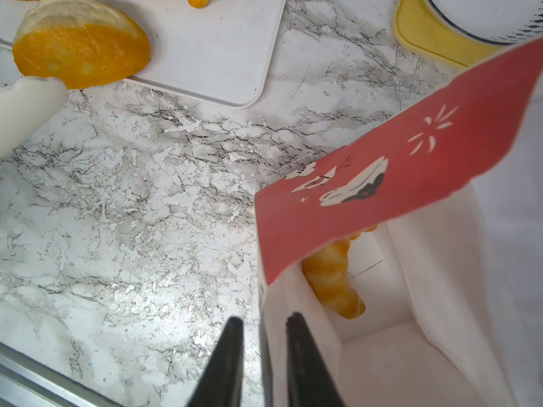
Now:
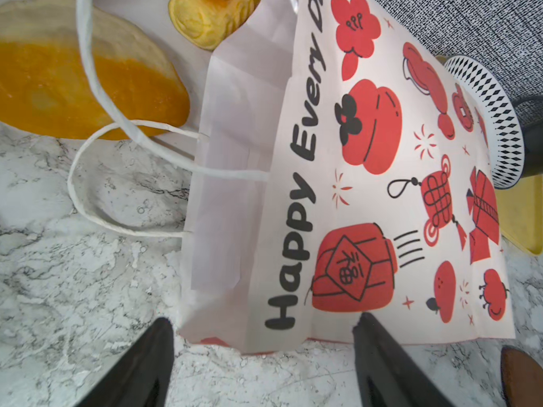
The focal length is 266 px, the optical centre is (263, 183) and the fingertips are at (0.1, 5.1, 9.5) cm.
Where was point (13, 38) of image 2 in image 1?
[26, 32]
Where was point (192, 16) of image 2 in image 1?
out of view
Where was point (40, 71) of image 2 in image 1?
[43, 48]
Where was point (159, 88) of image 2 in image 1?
[113, 38]
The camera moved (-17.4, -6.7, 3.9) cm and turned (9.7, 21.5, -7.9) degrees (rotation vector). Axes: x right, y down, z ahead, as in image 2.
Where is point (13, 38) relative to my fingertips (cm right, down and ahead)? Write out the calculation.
In image 1: (26, 32)
Lens distortion: small
Without the rotation = (26, 32) rotated by (-9.7, -21.5, 7.9) degrees = (-163, -28)
Parallax in x = -163 - 13 = -176 px
Pixels from centre = -163 - 263 = -426 px
Depth = (focal length × move right - pixels from centre × move ahead) / parallax = (266 × (-17.4) - (-426) × 3.9) / (-176) = (-4628.4 - (-1661.4)) / (-176) = -2967 / (-176) = 16.9 cm
Right of the camera ≈ -15.9 cm
Down from the camera ≈ -8.6 cm
From the fingertips = (right, down, depth) - fingertips = (-15.9, -8.6, 16.9) - (0.1, 5.1, 9.5) = (-16.0, -13.7, 7.4) cm
Would closing now pinch that exact spot? no
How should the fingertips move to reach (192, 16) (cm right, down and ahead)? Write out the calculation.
In image 1: out of view, so can't triangulate
Depth by eye ≈ 25.9 cm
Right of the camera ≈ -6.9 cm
Down from the camera ≈ -15.2 cm
From the fingertips = (right, down, depth) - fingertips = (-6.9, -15.2, 25.9) - (0.1, 5.1, 9.5) = (-7.0, -20.3, 16.4) cm
Would closing now pinch that exact spot? no
